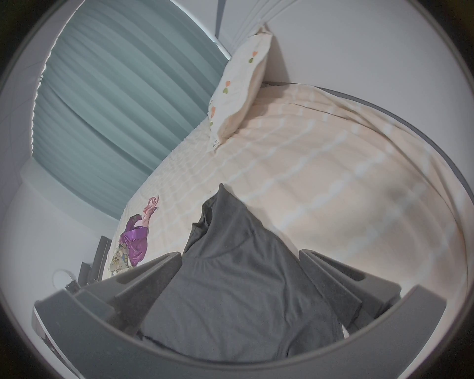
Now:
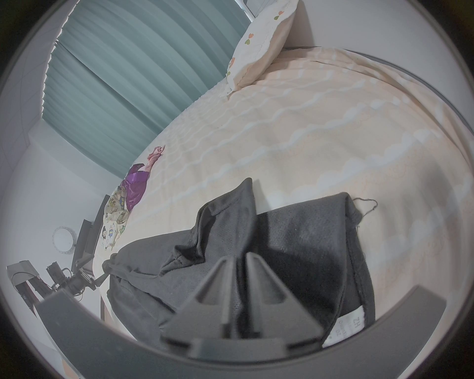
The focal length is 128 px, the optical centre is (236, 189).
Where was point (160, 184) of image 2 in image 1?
[163, 247]
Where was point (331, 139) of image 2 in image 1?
[318, 221]
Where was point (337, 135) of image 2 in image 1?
[323, 216]
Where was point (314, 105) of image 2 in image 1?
[300, 174]
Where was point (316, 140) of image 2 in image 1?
[304, 224]
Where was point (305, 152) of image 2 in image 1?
[295, 237]
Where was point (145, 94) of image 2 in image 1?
[131, 136]
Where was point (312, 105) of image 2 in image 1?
[298, 173]
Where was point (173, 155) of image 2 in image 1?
[170, 214]
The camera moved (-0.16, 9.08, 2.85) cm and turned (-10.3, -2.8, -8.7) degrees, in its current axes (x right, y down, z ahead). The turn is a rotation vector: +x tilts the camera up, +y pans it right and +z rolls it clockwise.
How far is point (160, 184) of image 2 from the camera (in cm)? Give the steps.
In image 1: (163, 247)
Lens distortion: too large to triangulate
Depth: about 33.8 cm
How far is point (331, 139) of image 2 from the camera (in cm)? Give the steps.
In image 1: (318, 221)
Lens distortion: too large to triangulate
Depth: about 12.2 cm
